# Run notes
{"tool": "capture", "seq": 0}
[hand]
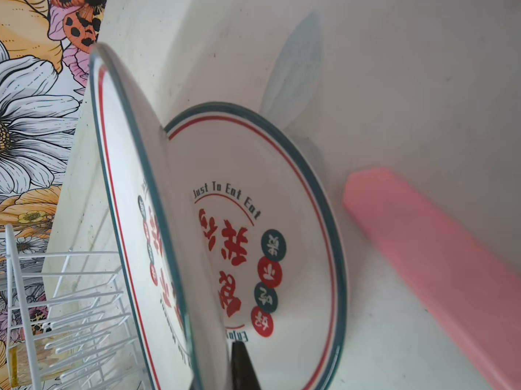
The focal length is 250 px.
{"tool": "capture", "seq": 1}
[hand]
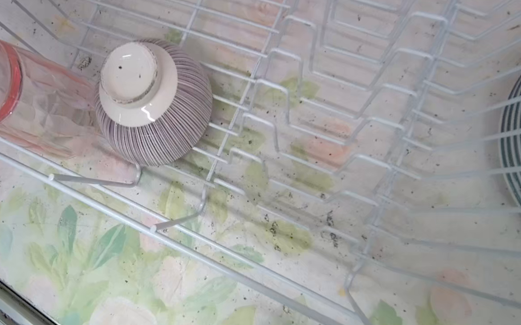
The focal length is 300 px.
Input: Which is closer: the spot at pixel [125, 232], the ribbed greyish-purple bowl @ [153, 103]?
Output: the ribbed greyish-purple bowl @ [153, 103]
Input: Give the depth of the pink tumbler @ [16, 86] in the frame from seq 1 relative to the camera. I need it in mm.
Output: around 203 millimeters
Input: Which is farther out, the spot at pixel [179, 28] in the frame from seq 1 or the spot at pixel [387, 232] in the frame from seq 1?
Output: the spot at pixel [179, 28] in the frame from seq 1
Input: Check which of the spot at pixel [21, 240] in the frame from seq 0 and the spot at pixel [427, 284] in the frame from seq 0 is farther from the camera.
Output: the spot at pixel [21, 240] in the frame from seq 0
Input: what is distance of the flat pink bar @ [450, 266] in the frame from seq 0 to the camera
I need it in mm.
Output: around 99 millimeters
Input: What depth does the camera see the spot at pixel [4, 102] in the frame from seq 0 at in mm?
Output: around 331 millimeters
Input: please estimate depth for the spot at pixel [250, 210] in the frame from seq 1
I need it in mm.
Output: around 290 millimeters
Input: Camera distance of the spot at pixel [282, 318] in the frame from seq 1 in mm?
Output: around 265 millimeters
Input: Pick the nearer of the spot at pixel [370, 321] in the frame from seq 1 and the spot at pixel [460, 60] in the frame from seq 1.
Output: the spot at pixel [370, 321] in the frame from seq 1
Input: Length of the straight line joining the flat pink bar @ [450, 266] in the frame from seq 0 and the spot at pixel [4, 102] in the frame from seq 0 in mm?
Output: around 538 millimeters
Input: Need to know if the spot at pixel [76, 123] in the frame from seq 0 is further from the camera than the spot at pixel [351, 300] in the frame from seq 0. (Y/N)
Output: Y
